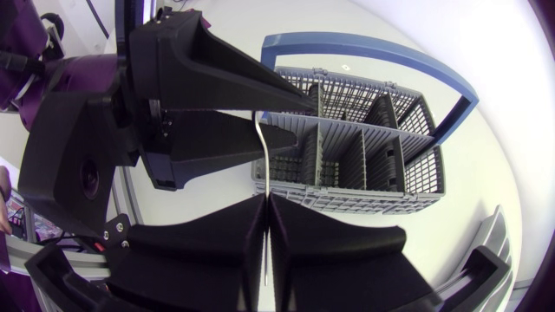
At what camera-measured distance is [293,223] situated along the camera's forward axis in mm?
56

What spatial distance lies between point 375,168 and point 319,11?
22.36 inches

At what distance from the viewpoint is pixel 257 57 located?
0.422m

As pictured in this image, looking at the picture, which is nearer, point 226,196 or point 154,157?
point 154,157

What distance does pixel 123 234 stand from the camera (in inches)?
8.39

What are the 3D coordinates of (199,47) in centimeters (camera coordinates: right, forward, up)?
(-3.7, 9.0, 5.3)

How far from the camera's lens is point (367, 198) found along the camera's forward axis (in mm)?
164

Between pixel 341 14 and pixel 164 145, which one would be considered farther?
pixel 341 14

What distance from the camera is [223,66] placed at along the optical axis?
0.091 metres

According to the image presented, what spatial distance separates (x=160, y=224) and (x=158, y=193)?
5.3 centimetres

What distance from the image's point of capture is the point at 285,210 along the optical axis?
0.236ft

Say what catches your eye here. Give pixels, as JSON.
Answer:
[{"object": "basket", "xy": [364, 155]}]

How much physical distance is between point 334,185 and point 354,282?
253mm

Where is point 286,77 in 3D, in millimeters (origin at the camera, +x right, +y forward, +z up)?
(22, 245, 89)

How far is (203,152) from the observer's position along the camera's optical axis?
4.46 inches

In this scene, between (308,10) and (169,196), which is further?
(308,10)

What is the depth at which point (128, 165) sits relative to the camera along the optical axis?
0.089 meters

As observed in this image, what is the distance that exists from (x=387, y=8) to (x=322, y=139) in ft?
2.206
